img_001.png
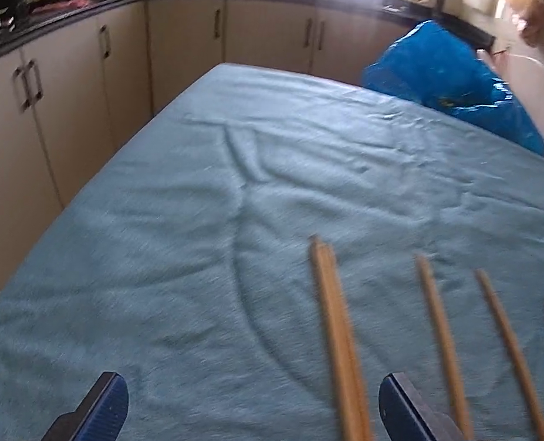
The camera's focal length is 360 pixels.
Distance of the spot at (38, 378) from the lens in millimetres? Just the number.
160
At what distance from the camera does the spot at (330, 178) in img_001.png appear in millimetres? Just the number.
343
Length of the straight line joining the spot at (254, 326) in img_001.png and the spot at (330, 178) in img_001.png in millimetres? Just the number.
181
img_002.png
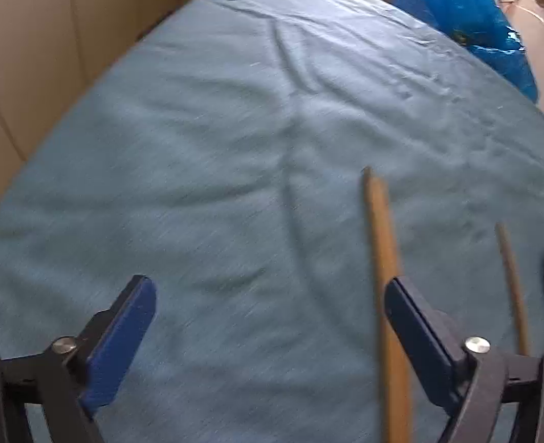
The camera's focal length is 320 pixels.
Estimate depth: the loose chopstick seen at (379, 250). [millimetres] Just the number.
186
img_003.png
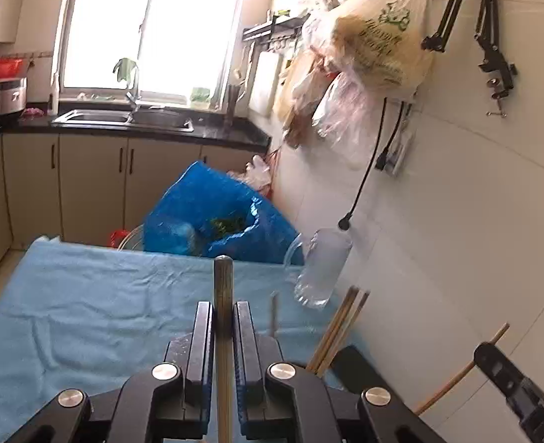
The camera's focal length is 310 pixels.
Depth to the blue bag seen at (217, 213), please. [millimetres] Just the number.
944
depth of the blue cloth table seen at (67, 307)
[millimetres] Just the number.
428
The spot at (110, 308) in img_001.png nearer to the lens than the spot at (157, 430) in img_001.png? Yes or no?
no
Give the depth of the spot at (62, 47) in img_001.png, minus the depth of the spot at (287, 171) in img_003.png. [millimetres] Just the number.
-425
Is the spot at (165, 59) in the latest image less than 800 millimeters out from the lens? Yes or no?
no
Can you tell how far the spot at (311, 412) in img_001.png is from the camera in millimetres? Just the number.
173
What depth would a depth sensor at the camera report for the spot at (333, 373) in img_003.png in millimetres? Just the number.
489
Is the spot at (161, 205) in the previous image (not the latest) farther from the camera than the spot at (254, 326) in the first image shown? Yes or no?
no
